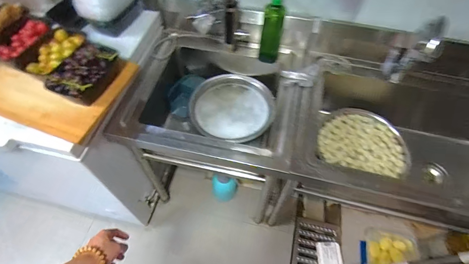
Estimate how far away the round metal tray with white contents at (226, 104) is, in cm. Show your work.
Opposite edges: (188, 108), (275, 108)
Actual span: about 35.8 cm
Span in pixels = 275 - 188 = 87 px
Focal length: about 270 px
Depth = focal length * actual span / span in pixels = 270 * 35.8 / 87 = 111.1 cm
